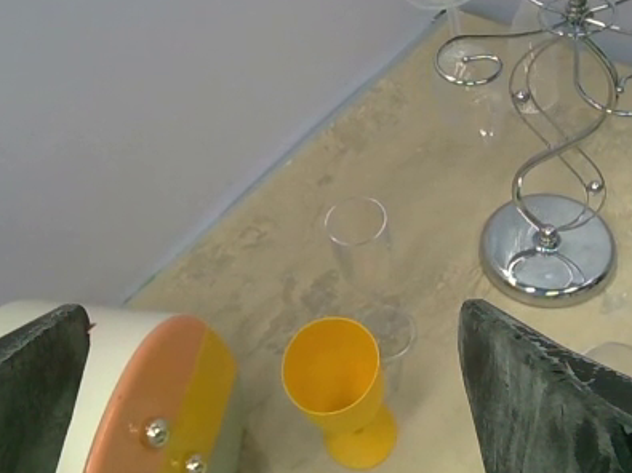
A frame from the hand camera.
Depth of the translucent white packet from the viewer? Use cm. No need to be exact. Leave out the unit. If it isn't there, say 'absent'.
absent
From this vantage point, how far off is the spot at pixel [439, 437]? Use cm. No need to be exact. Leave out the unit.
63
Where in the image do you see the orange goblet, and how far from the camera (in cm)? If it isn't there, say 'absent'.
[336, 389], 58 cm
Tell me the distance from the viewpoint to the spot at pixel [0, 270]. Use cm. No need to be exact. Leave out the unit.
67
